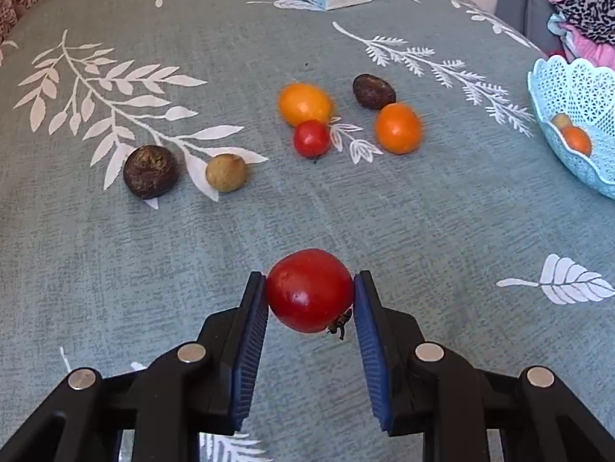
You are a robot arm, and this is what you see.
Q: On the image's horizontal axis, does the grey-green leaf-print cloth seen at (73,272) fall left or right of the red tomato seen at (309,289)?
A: left
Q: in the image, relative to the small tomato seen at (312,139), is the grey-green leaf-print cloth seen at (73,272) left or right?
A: left
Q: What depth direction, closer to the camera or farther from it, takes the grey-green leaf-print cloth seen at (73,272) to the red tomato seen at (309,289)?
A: closer
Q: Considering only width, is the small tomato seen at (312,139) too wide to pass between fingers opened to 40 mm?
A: no
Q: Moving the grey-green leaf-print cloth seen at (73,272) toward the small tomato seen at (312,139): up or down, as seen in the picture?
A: up
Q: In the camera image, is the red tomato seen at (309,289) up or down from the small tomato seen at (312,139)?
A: down
